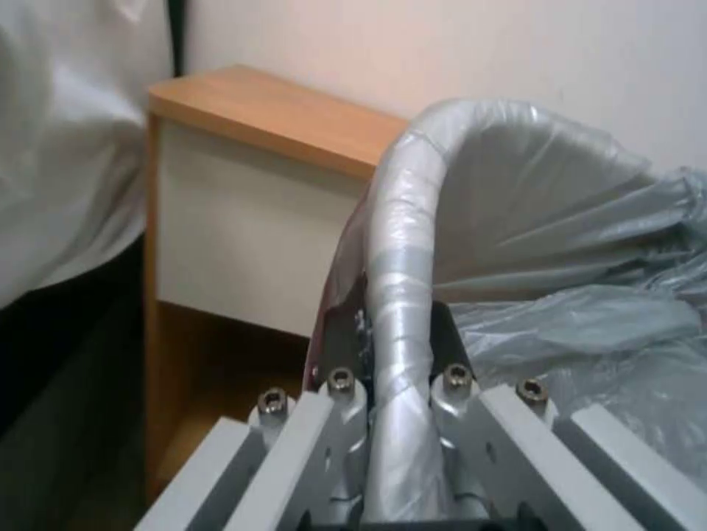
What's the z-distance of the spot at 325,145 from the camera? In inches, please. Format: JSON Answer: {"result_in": 13.3}
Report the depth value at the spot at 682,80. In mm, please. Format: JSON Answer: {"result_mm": 640}
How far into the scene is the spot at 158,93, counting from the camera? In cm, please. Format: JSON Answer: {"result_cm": 32.0}
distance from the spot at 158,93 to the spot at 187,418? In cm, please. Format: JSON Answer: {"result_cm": 38.1}
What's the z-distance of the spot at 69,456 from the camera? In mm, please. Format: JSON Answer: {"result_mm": 507}
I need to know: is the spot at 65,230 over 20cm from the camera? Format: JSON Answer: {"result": true}
